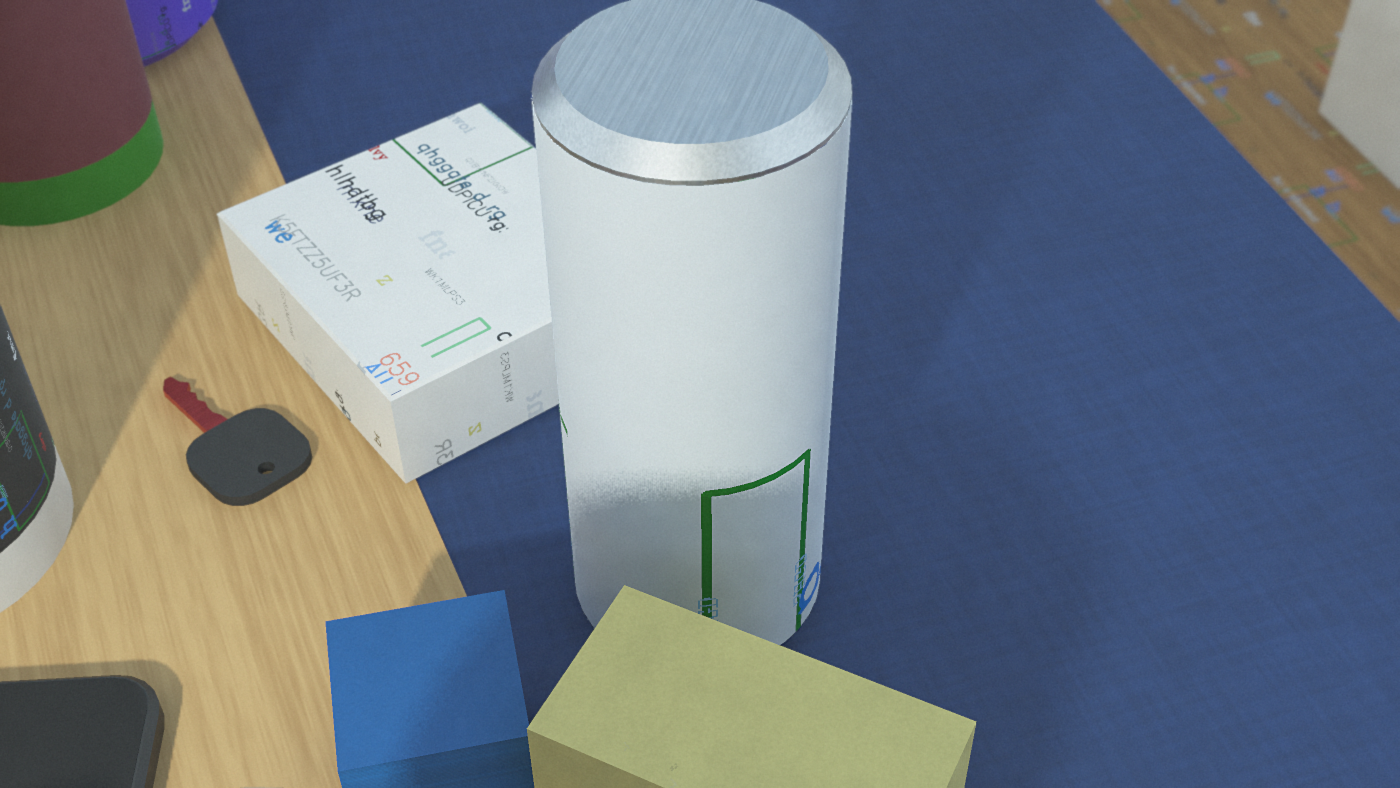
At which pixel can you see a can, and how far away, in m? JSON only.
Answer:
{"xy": [695, 300], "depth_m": 0.279}

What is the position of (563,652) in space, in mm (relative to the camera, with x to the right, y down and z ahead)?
(-29, 55, 359)

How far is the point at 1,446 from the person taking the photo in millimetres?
350

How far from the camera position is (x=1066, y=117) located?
1.634ft

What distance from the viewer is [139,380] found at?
419 millimetres

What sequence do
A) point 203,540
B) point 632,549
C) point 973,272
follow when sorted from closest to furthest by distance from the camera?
point 632,549 → point 203,540 → point 973,272

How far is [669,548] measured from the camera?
12.73 inches

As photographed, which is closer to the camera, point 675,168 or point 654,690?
point 675,168

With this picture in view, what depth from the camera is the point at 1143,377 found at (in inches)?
16.47

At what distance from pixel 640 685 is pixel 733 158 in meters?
0.10

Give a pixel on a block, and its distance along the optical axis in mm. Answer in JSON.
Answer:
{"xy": [429, 697], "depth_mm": 309}

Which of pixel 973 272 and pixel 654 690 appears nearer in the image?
pixel 654 690

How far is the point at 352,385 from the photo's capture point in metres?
0.39

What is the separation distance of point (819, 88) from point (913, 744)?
11.1 centimetres

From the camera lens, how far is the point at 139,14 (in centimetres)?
50.2

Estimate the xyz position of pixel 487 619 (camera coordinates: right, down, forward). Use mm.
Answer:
(-40, 43, 321)

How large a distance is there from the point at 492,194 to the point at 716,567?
0.463ft

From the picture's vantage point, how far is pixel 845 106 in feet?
0.90

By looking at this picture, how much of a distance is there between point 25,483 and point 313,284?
0.08m
